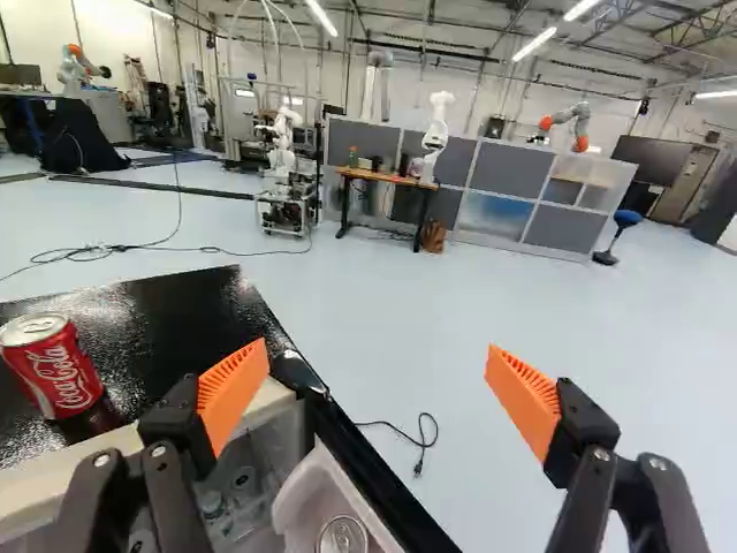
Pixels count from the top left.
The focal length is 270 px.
Operator: Please report the distance between the lens and the point at column 455, row 290. Answer in a sentence.
Robot: The point at column 455, row 290 sits 2.42 metres from the camera.
Operator: For this image, determine the depth of the point at column 589, row 243. Answer in a sentence.
Robot: The range from the camera to the point at column 589, row 243 is 3.31 metres.
Operator: Quick one: depth of the point at column 431, row 266? Answer in a sentence.
Robot: The point at column 431, row 266 lies at roughly 2.81 metres from the camera.
Operator: What's the camera depth reading for the point at column 617, row 76? Answer in a sentence.
Robot: The camera sees the point at column 617, row 76 at a depth of 6.00 metres.
